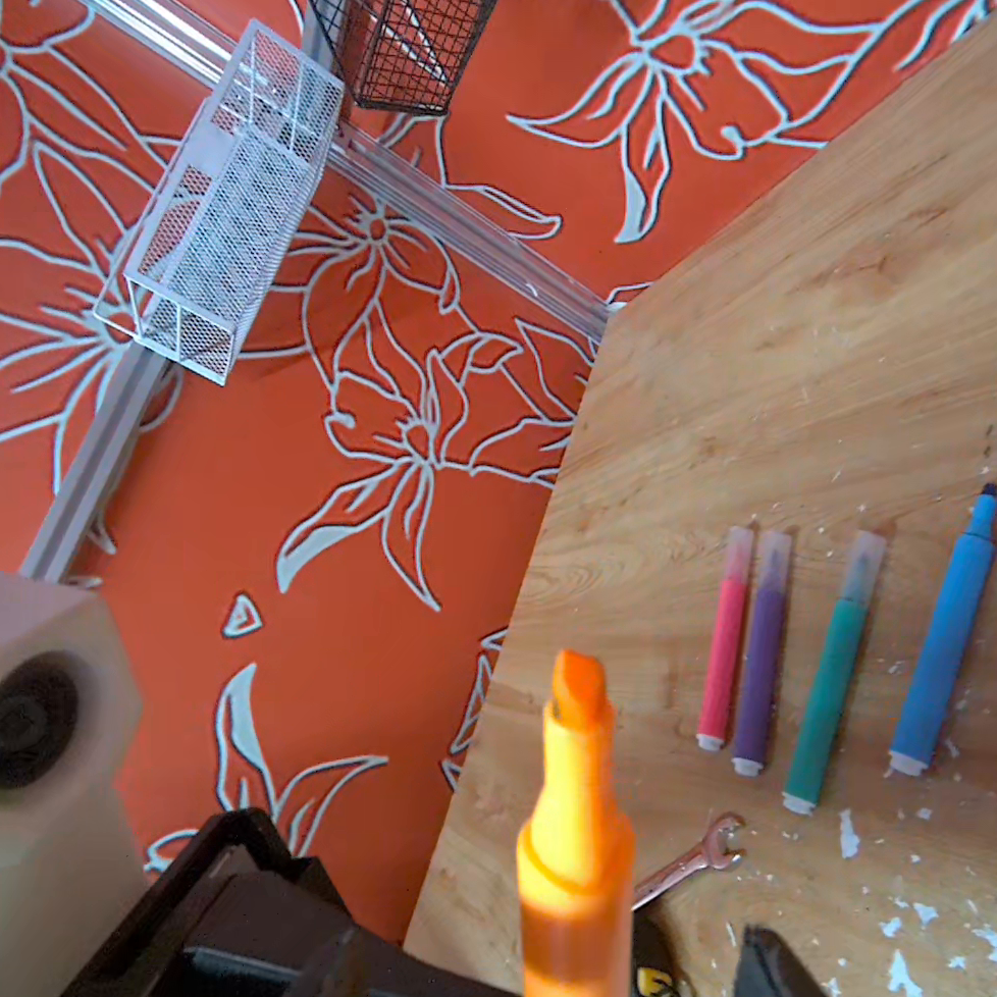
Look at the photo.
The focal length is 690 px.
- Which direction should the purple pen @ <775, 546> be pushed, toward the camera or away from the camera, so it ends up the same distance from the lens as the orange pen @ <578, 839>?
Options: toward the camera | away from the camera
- toward the camera
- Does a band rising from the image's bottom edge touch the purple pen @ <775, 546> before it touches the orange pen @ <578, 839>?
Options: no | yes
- no
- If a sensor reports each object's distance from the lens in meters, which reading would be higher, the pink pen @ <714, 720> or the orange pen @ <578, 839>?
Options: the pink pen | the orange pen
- the pink pen
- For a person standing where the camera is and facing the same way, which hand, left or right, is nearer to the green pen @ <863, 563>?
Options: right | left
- right
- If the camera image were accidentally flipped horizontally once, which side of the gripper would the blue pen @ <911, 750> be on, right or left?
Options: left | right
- left
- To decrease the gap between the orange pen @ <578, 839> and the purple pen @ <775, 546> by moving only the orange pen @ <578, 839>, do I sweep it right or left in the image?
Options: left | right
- right
